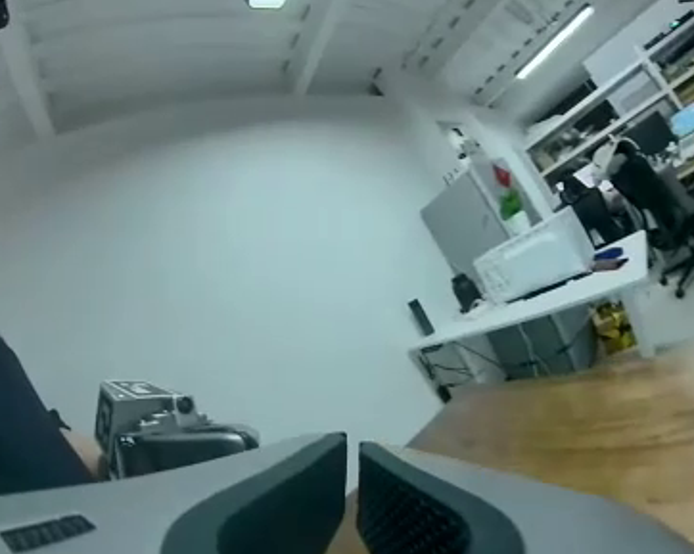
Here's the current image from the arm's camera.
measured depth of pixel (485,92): 3.5 metres.
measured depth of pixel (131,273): 1.2 metres.
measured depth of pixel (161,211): 1.4 metres.
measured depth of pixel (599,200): 2.1 metres.
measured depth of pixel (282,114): 1.9 metres.
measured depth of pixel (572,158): 3.0 metres.
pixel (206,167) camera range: 1.6 metres.
